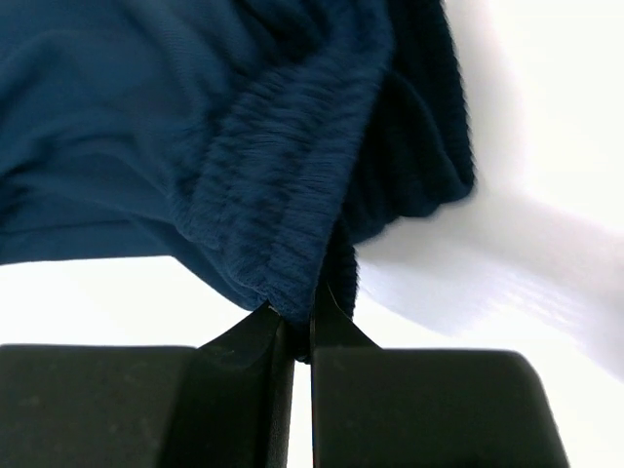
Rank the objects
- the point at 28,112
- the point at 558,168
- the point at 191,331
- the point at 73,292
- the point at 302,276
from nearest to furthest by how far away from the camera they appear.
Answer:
the point at 302,276
the point at 558,168
the point at 28,112
the point at 191,331
the point at 73,292

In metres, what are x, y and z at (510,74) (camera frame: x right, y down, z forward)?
(0.079, -0.065, 0.158)

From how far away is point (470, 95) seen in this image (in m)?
0.166

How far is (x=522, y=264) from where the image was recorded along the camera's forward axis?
17.1 centimetres

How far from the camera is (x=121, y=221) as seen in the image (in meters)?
0.233

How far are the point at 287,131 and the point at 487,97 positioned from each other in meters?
0.089

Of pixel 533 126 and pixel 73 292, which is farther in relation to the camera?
pixel 73 292

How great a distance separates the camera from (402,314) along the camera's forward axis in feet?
0.650

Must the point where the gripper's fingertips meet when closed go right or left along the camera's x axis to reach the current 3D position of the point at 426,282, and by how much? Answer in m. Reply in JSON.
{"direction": "right", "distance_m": 0.058}

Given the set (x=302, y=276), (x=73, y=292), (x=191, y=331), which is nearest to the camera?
(x=302, y=276)

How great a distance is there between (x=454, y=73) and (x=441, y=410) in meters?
0.158

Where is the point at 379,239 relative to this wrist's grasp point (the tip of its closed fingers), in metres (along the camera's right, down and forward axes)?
(0.036, -0.015, 0.046)

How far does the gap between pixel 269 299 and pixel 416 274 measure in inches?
4.03

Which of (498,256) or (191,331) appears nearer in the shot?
(498,256)

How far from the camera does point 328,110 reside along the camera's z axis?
143 mm

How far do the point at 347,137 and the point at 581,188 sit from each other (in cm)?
10.2

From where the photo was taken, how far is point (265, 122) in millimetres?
147

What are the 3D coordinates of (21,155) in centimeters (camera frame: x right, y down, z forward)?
(-17.7, -4.5, 22.4)

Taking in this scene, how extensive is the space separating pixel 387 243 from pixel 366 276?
0.022m

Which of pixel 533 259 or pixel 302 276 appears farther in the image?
pixel 533 259

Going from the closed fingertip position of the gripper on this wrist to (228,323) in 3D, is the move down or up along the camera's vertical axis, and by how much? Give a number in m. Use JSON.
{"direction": "down", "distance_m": 0.040}

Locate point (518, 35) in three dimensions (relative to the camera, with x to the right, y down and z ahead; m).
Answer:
(0.081, -0.080, 0.154)

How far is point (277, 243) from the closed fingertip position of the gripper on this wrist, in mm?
31

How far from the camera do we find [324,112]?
0.142 m

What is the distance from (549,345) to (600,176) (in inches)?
3.04

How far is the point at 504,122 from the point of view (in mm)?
163

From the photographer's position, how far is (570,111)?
0.152 metres
